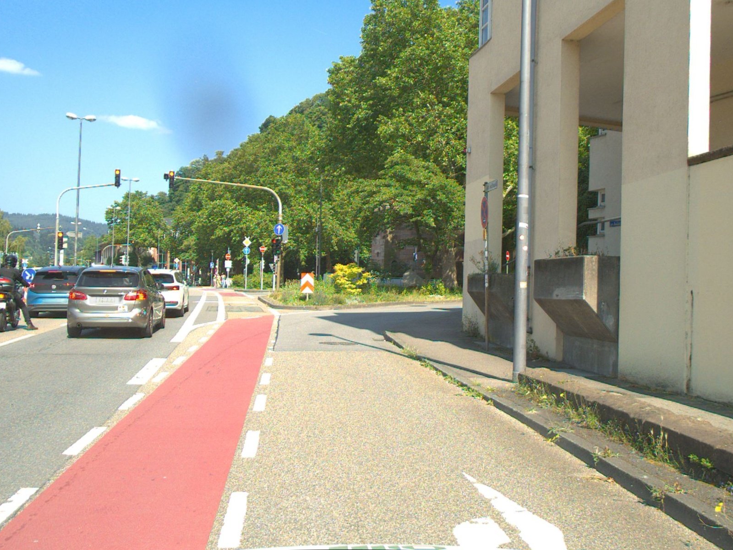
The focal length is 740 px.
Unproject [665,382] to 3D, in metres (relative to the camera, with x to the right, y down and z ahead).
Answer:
(3.87, 1.32, 9.68)

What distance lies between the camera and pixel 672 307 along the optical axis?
31.4ft

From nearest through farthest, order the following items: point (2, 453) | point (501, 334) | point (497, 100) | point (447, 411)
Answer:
point (2, 453) < point (447, 411) < point (501, 334) < point (497, 100)

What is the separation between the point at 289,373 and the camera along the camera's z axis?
11.0 meters

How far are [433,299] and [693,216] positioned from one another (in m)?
25.4

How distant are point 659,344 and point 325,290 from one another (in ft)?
77.7

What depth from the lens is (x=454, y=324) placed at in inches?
814

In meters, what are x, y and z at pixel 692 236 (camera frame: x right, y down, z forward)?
(4.02, -0.45, 9.21)

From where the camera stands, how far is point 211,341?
16057 millimetres

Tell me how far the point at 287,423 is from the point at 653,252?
5.55m

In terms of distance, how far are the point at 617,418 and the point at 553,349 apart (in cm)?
612

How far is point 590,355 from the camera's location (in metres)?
11.9

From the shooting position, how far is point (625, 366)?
10.6m

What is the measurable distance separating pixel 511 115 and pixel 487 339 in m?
5.58

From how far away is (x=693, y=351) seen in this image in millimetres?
9170

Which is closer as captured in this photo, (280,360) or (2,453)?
(2,453)

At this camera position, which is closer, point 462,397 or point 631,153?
point 462,397

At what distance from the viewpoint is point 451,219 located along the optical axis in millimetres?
34083

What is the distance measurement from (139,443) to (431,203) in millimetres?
33046

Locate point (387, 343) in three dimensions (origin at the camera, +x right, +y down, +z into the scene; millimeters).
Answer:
(467, 1459, 16586)

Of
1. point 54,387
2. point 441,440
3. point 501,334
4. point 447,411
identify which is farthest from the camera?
point 501,334

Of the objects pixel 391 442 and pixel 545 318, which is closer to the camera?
pixel 391 442

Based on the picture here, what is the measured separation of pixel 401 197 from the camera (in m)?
33.5
